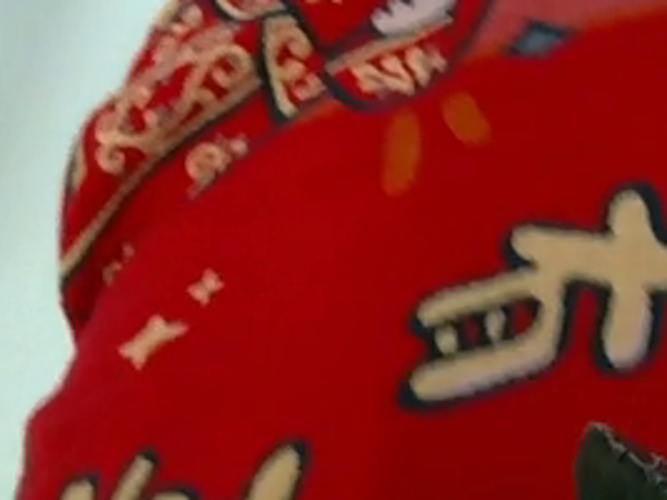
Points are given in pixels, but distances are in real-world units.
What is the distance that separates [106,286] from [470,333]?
0.158 metres

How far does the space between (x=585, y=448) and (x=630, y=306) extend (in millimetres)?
119

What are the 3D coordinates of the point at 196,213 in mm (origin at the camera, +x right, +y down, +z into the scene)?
(-46, -12, 329)

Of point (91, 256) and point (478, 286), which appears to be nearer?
point (478, 286)

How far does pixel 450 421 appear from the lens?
0.825 ft

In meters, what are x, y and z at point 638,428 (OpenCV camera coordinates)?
(0.076, 0.045, 0.245)

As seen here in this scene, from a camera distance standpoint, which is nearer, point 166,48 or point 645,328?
point 645,328

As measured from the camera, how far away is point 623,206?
272 millimetres

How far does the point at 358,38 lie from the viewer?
1.092 ft

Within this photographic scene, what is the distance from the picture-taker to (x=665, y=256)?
0.862 ft

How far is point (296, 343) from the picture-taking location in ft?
0.916

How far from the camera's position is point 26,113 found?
27.81 inches

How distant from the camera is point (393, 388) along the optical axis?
0.261 metres

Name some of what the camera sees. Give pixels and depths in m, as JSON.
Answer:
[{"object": "bare pillow", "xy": [345, 476], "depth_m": 0.252}]

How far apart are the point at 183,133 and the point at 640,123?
155mm

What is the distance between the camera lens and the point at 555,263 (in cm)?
26.7

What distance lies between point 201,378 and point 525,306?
0.097m

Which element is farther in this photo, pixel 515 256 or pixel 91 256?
pixel 91 256
